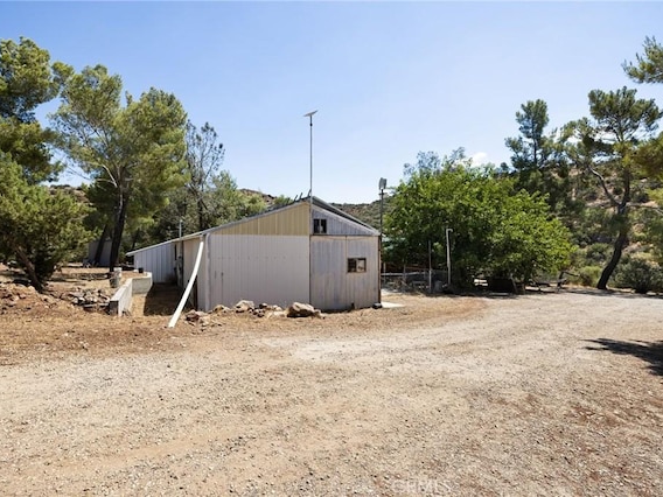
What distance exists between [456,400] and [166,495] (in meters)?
3.62

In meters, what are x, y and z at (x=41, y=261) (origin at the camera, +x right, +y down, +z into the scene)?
(-9.20, 0.43, 13.01)

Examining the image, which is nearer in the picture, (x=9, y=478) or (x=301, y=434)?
(x=9, y=478)

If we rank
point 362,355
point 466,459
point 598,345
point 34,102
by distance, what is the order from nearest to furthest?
point 466,459 < point 362,355 < point 598,345 < point 34,102

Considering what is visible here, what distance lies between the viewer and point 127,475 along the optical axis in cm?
330

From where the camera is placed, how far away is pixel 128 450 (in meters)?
3.67

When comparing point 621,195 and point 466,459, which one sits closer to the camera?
point 466,459

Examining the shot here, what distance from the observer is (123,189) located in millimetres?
21449

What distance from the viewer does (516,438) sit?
4351 mm

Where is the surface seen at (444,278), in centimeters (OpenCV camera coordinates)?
(551, 147, 2094)

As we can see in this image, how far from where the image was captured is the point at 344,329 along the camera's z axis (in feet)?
33.8

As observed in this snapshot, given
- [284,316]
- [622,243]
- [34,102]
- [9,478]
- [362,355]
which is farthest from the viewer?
[622,243]

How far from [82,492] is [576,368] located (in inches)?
284

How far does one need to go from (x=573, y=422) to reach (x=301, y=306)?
7.78 metres

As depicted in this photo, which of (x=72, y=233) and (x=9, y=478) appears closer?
(x=9, y=478)

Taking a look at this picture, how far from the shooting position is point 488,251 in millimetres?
21389

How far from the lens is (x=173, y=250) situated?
21844 millimetres

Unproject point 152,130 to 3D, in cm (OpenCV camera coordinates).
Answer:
(-897, -592, 2074)

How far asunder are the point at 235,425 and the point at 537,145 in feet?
106

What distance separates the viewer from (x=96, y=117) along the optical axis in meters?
20.1

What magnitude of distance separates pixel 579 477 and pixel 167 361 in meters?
5.61

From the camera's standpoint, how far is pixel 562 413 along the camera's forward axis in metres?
5.08

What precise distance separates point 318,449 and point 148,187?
68.3 ft
